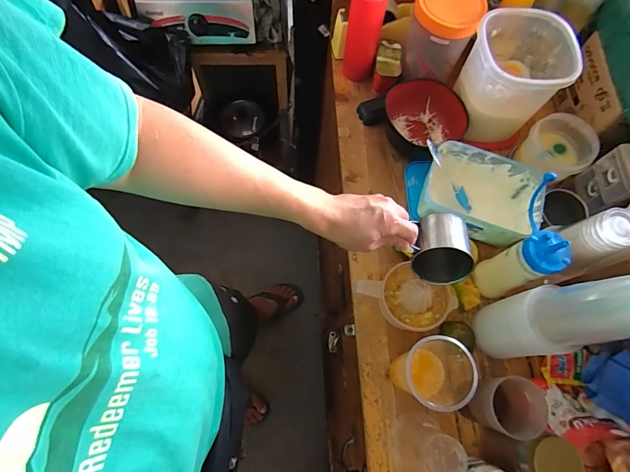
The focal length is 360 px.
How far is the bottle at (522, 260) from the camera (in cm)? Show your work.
Edge pixels: (476, 288), (569, 242)
Physical size ≈ 16.3 cm
Size in pixels = √((569 − 476)² + (288 − 242)²) = 104 px
Distance = focal length × physical size ÷ size in pixels = 360 × 16.3 ÷ 104 = 56.4 cm
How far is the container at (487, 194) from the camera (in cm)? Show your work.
Edge pixels: (421, 193), (530, 230)
Physical size ≈ 21.2 cm
Size in pixels = √((530 − 421)² + (230 − 193)²) = 115 px
Distance = focal length × physical size ÷ size in pixels = 360 × 21.2 ÷ 115 = 66.4 cm
